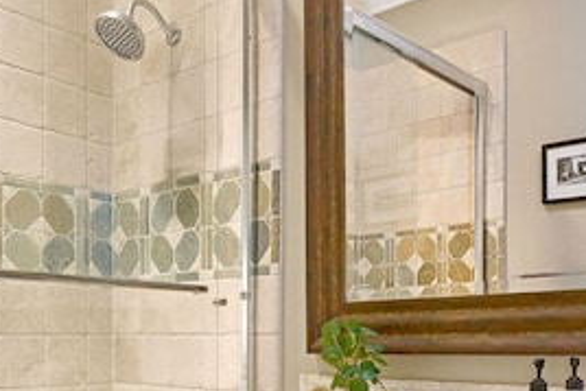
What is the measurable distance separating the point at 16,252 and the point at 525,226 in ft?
3.52

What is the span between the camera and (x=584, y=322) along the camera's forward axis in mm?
1334

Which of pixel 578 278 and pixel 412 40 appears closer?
pixel 578 278

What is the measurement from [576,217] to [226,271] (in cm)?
90

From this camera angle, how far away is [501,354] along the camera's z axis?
4.77 ft

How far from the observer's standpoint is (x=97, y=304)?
169cm

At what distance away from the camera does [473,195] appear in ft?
5.11

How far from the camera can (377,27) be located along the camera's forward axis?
5.88ft

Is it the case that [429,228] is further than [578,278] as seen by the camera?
Yes

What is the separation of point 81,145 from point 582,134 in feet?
3.55

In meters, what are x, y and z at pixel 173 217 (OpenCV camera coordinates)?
(-0.30, 0.06, 1.86)

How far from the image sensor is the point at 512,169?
1.51 metres

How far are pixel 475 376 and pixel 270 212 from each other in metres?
0.71

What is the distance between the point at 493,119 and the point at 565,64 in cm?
17

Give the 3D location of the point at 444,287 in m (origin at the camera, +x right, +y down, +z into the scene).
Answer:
(0.33, 0.20, 1.57)

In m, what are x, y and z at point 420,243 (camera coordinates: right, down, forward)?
(0.29, 0.11, 1.63)

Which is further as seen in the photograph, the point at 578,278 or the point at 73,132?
the point at 73,132

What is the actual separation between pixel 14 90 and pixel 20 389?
65 centimetres

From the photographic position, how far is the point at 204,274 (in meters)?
1.89

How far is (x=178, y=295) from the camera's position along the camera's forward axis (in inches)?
72.9

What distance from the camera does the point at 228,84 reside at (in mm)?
2005
